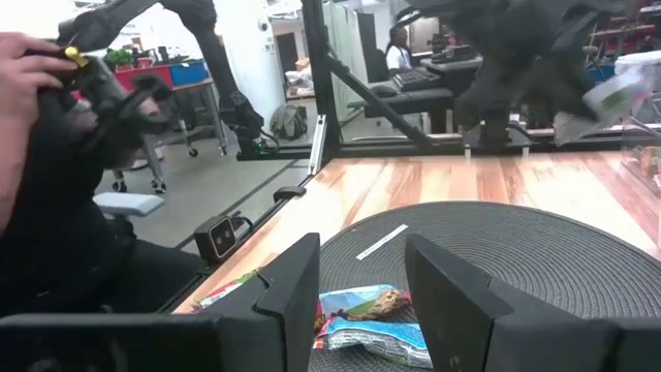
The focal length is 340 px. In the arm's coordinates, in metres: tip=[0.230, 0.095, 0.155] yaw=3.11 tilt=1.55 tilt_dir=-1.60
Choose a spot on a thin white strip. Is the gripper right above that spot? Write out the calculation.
Thin white strip: pixel (403, 227)
Spot straight below the gripper: below the picture
Offset right in the picture ≈ 0.069 m
Offset up in the picture ≈ 0.316 m
Picture right, in the arm's axes = (cos(yaw), sin(yaw)) = (cos(3.11), sin(3.11)) = (-1.000, 0.032)
Picture up, in the arm's axes = (-sin(yaw), cos(yaw)) = (-0.032, -1.000)
Move = offset right × picture right + offset up × picture up = 0.069 × (-1.000, 0.032) + 0.316 × (-0.032, -1.000) = (-0.079, -0.314) m
New position = tip + move = (0.230, 0.095) + (-0.079, -0.314) = (0.151, -0.219) m
Distance to move = √((-0.079)² + (-0.314)²) = 0.324 m
Lined up (within 0.02 m)? 0.324 ≥ 0.02, so no
